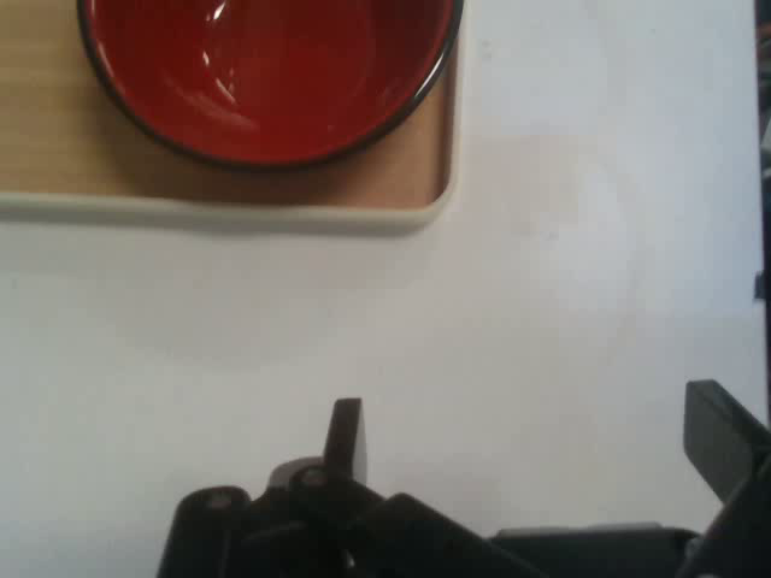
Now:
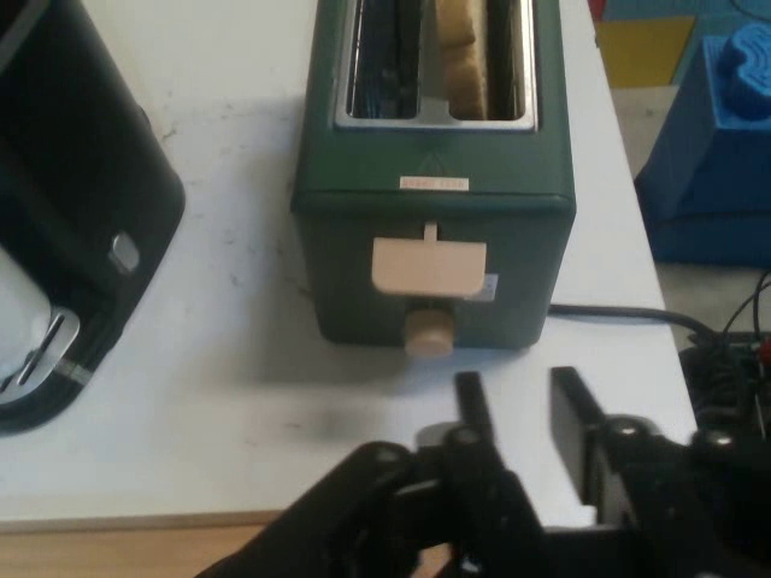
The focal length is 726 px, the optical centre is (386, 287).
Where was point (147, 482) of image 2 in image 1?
out of view
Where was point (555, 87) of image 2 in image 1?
out of view
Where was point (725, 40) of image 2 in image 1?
out of view
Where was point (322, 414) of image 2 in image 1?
out of view
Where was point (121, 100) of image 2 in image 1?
out of view
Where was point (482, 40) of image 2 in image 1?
out of view
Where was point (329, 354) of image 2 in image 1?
out of view
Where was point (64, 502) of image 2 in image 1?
out of view
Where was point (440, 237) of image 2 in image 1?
out of view
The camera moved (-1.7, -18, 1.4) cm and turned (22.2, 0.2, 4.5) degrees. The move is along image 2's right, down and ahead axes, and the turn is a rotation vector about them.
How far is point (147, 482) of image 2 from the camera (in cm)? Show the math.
In image 1: out of view, so can't triangulate
Depth by eye ~ 41.6 cm
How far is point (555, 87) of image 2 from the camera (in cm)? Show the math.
In image 1: out of view, so can't triangulate
Depth by eye ~ 34.5 cm
